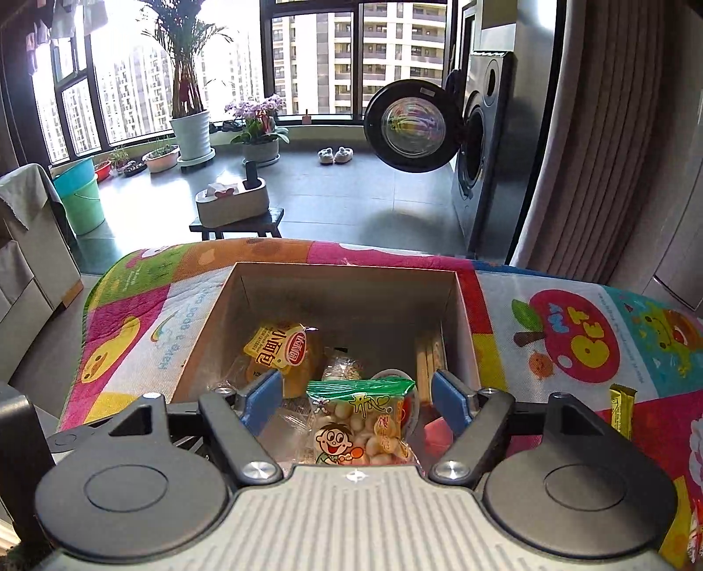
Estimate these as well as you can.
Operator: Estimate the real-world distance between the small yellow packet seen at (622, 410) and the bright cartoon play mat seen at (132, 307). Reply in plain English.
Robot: Best guess: 617 mm.
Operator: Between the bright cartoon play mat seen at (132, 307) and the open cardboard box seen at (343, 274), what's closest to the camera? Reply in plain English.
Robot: The open cardboard box.
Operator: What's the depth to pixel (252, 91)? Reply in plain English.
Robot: 2139 mm or so.
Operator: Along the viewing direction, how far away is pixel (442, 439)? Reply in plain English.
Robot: Looks like 200 mm.
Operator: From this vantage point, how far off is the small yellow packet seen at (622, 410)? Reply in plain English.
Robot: Roughly 212 mm from the viewpoint.
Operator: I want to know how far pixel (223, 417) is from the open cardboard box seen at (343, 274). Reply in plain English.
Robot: Estimated: 215 mm.
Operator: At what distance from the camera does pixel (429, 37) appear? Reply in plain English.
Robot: 1750 mm.
